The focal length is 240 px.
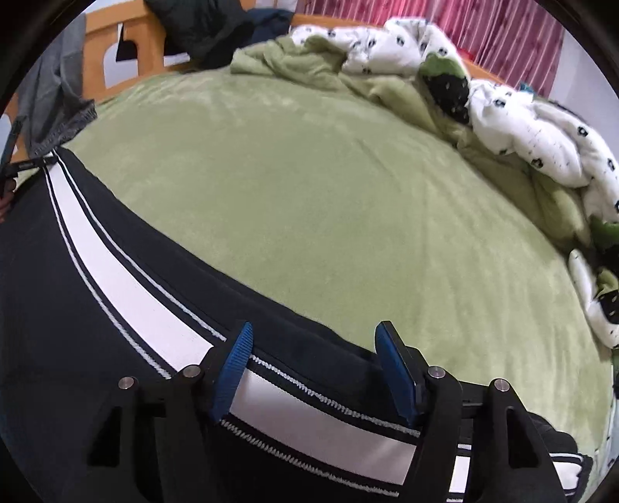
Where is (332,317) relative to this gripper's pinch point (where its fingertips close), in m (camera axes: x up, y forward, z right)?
(-0.004, 0.043, 0.013)

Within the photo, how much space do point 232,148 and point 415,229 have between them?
252 millimetres

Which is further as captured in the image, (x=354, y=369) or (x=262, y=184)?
(x=262, y=184)

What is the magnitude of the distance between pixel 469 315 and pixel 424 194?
0.171 meters

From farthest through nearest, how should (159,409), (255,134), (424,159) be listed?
(424,159)
(255,134)
(159,409)

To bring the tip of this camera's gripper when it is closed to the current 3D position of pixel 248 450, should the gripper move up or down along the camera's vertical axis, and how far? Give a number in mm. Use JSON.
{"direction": "down", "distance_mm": 64}

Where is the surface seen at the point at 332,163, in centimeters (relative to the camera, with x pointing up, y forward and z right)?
(12.8, 28.7, 2.4)

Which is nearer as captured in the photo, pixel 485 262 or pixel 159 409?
pixel 159 409

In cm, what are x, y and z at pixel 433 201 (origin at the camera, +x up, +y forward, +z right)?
(8.3, 28.4, 16.0)

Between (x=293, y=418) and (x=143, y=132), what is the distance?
476 millimetres

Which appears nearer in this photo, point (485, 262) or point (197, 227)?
point (197, 227)

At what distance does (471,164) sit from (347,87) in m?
0.366

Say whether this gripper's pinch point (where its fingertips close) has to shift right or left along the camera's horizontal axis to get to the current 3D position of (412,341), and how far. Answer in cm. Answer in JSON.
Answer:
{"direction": "right", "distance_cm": 7.7}

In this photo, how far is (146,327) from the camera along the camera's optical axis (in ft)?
0.408

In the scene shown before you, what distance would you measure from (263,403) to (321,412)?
33 mm

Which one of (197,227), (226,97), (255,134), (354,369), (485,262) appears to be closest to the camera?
(354,369)

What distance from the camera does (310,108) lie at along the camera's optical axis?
0.402 metres

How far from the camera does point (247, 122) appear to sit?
0.335 m

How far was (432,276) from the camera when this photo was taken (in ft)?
0.691

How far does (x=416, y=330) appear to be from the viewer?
0.176 meters

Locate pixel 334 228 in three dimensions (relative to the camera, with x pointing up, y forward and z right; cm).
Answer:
(3.3, 22.3, 2.0)

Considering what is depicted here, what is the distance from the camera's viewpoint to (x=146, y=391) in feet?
0.199

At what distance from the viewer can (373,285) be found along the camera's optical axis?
0.638ft

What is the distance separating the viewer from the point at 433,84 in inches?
15.03

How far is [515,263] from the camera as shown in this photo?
253mm

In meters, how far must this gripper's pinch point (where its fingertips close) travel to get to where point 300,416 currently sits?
0.052

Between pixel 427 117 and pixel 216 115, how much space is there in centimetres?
45.9
